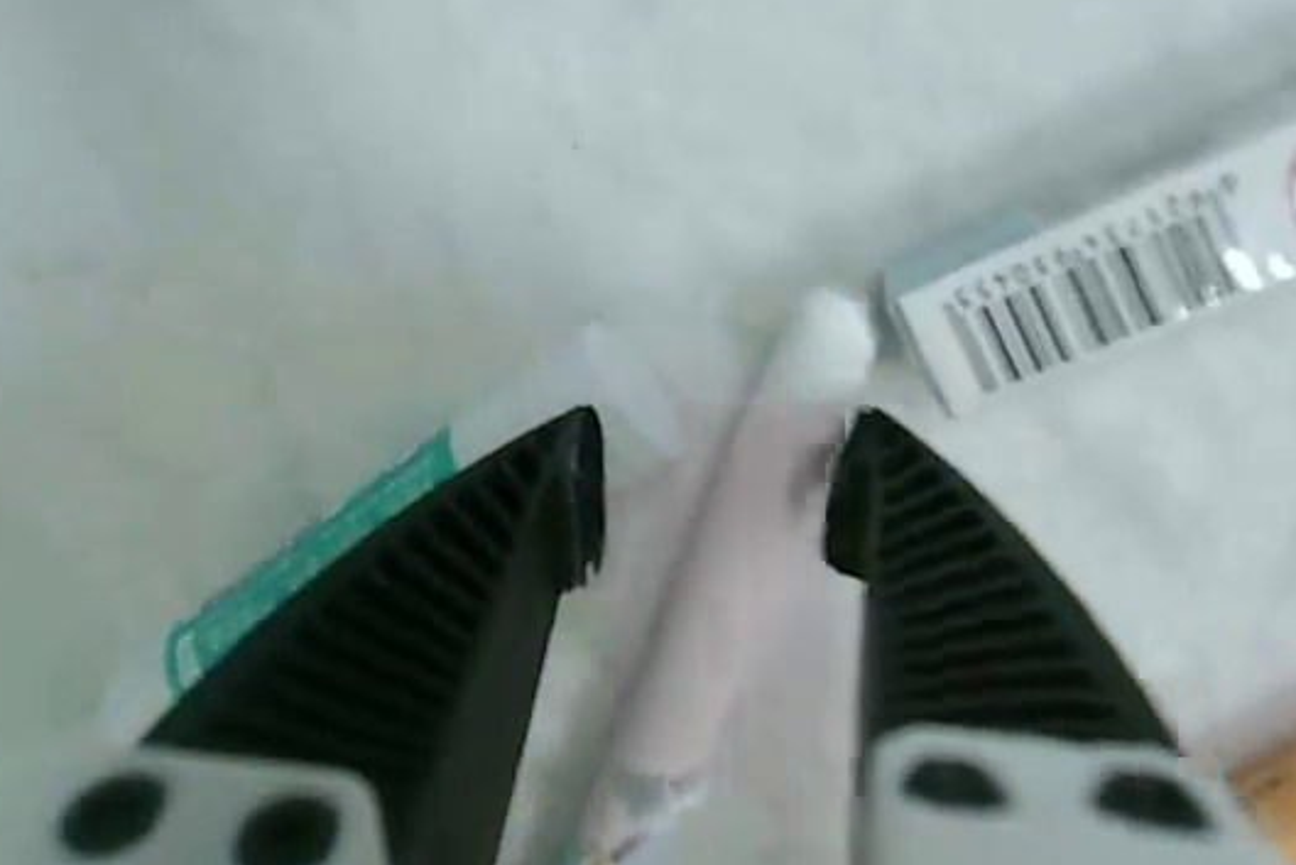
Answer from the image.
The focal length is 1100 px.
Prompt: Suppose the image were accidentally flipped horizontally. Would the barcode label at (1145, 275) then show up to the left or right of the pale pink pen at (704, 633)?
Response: Left.

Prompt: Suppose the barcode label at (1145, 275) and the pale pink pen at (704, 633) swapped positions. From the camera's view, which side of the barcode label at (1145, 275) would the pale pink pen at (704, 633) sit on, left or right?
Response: Right.

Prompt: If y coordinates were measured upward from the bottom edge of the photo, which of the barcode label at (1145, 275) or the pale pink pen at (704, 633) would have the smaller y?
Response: The pale pink pen.

